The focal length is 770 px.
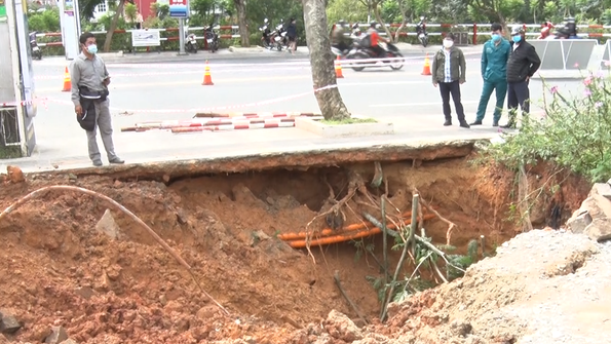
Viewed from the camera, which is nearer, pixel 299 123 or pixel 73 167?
pixel 73 167

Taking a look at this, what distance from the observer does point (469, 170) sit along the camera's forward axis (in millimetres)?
9914

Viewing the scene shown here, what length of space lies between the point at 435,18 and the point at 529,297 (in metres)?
30.4

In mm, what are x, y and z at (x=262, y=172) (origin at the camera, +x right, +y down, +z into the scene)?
(-552, 0, 9932)

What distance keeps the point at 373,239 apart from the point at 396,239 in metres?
0.66

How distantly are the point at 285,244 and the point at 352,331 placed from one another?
122 inches

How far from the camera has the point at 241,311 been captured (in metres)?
8.00

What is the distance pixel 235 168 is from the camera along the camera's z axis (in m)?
9.41

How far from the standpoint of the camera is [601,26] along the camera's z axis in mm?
34267

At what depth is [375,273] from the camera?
10.1m

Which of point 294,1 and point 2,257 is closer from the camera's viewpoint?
point 2,257

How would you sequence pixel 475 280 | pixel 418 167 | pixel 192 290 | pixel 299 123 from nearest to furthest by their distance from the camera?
pixel 475 280
pixel 192 290
pixel 418 167
pixel 299 123

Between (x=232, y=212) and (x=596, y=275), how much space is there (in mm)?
4615

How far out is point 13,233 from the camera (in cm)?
750

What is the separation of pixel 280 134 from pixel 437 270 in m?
4.04

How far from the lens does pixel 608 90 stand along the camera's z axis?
8.66 m

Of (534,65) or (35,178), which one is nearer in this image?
(35,178)

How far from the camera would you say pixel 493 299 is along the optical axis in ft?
20.2

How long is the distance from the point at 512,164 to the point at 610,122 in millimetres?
1332

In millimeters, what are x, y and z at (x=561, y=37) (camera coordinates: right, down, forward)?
(7709, -4056, 23261)

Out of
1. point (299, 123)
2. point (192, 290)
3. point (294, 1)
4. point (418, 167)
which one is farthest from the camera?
point (294, 1)

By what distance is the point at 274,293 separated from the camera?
8423mm

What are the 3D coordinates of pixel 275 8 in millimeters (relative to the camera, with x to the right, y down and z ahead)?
(-1233, -6769, 32175)
